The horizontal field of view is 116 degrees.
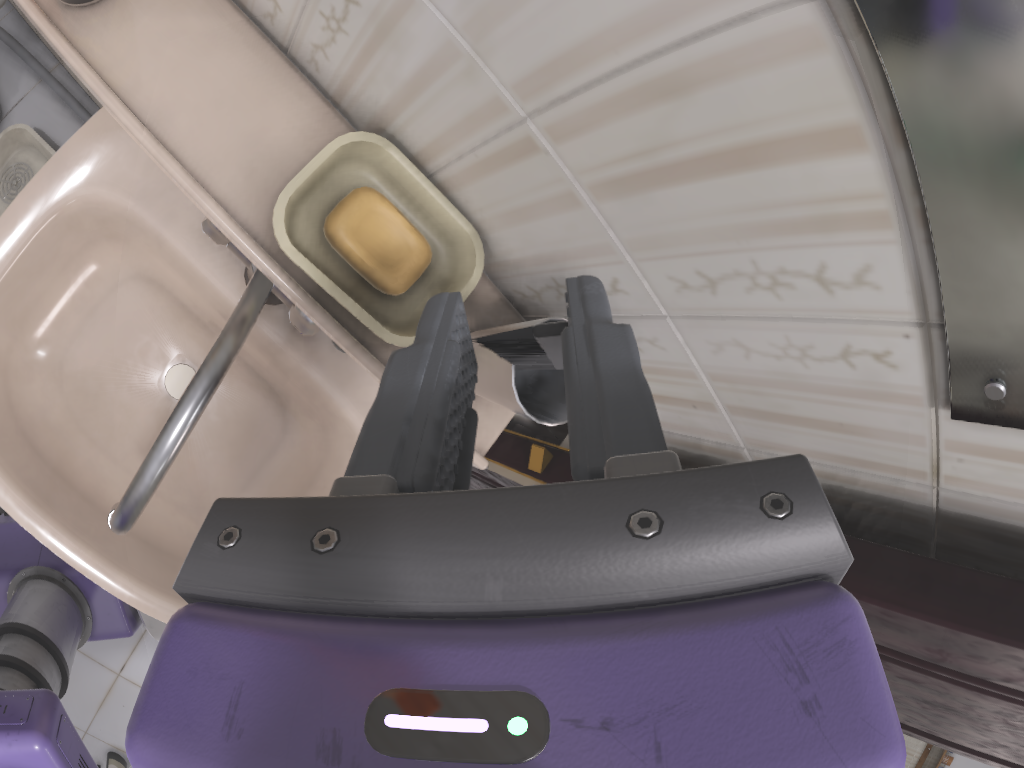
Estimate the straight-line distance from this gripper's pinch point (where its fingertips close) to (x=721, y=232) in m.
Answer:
0.13

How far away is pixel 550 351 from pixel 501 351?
18 mm

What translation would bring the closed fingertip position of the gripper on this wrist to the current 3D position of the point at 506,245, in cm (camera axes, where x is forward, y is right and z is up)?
(20.8, -0.6, 8.3)

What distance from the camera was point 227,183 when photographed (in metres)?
0.29

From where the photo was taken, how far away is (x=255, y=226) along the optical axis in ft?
1.00

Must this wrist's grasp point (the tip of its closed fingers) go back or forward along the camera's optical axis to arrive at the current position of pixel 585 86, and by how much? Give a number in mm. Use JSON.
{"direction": "forward", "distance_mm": 49}

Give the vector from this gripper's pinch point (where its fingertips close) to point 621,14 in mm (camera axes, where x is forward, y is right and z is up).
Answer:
(5, 40, 125)

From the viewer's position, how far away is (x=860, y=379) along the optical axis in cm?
23.3

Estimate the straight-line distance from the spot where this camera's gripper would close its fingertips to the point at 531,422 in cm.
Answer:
55.8

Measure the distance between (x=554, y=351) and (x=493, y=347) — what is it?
0.03 metres

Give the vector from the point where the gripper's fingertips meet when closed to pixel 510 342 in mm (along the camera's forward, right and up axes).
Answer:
(2, -3, -5)

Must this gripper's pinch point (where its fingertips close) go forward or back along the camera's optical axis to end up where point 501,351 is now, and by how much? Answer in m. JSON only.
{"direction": "forward", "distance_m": 0.030}

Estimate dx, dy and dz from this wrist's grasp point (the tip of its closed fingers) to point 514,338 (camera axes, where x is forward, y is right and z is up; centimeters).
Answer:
(-0.7, -0.2, -0.5)

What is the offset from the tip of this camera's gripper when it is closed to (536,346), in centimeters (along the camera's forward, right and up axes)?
(1.3, 0.6, -0.6)

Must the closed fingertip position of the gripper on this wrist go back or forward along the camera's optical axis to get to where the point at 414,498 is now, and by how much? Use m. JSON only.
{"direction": "back", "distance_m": 0.083}

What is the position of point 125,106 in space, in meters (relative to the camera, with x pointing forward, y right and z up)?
(0.232, -0.257, 0.184)

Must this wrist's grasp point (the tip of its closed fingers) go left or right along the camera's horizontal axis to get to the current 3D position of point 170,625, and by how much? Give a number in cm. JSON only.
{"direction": "left", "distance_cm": 5.0}

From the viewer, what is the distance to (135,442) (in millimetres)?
515

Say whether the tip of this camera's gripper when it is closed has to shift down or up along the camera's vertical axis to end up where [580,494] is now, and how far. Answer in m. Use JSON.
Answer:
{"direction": "down", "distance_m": 0.033}

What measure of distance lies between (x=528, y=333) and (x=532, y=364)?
0.330 feet
